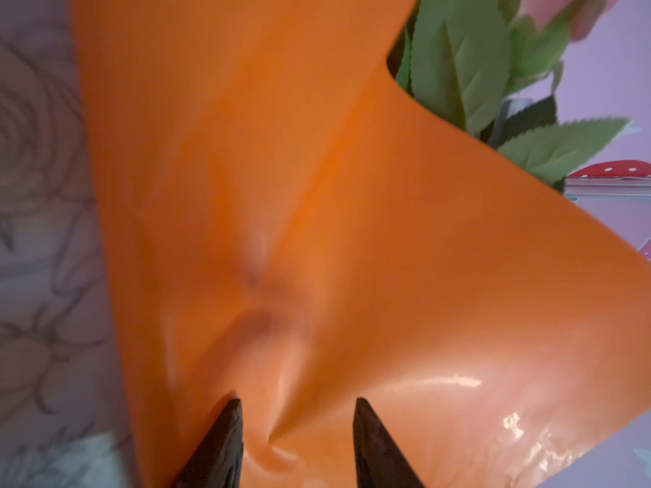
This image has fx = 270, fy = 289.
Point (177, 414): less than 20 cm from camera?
Yes.
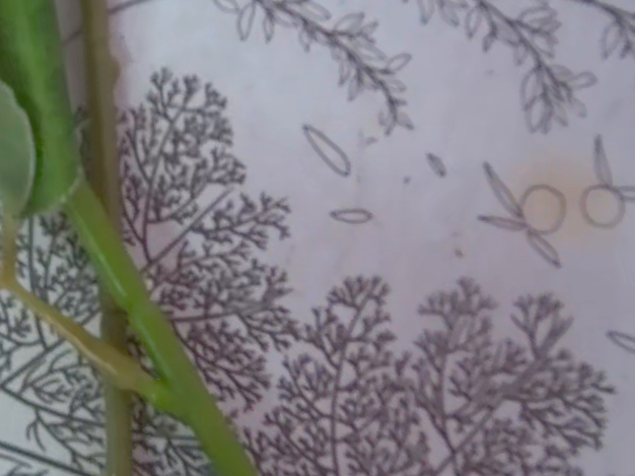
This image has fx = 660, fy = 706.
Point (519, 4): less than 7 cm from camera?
No.
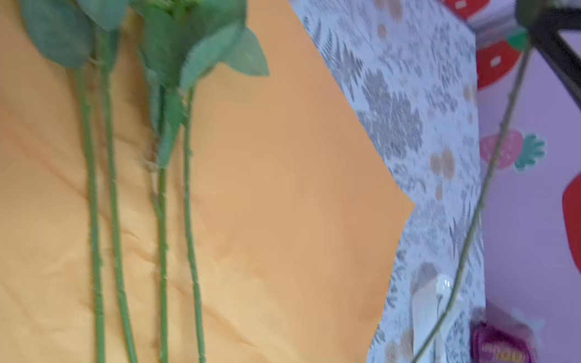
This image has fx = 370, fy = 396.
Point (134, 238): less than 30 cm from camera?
Yes.
